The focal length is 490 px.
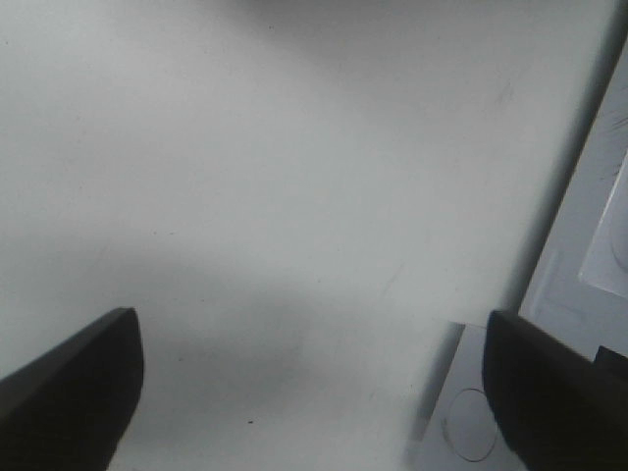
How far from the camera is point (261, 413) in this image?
265 millimetres

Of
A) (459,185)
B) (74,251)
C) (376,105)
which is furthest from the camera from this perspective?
(459,185)

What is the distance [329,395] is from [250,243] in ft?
0.34

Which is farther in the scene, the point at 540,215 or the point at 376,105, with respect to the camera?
the point at 540,215

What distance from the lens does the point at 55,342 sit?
220mm

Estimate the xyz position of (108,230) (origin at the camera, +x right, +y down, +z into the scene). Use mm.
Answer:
(-92, 6, 220)

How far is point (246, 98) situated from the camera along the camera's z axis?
232 millimetres

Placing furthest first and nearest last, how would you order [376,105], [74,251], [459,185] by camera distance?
[459,185], [376,105], [74,251]

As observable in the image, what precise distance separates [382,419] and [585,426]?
0.23 m

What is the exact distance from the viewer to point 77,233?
21.6 cm

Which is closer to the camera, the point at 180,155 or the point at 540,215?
the point at 180,155

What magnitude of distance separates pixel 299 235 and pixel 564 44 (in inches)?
7.85

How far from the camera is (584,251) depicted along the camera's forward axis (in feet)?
0.81

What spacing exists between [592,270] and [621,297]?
0.02 m

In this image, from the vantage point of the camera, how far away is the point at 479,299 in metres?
0.31

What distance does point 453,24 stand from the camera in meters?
0.27

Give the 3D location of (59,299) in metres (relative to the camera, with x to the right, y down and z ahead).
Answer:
(-0.112, 0.037, 0.218)

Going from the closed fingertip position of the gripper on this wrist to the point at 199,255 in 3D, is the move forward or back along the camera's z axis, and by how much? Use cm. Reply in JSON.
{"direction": "forward", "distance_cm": 11.7}

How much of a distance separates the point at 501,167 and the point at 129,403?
252 mm

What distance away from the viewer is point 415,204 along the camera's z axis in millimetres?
279

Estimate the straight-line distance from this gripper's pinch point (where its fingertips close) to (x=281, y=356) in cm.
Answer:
15.1

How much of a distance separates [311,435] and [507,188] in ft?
0.61

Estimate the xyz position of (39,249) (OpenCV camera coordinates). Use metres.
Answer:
(-0.117, 0.014, 0.212)

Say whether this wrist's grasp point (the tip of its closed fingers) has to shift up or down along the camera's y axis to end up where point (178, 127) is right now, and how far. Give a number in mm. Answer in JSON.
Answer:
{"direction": "up", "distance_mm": 72}

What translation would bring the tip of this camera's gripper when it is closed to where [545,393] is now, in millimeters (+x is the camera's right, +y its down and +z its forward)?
(44, 3, -25)

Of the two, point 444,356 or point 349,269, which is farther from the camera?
point 444,356

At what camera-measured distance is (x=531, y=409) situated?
10.0 cm
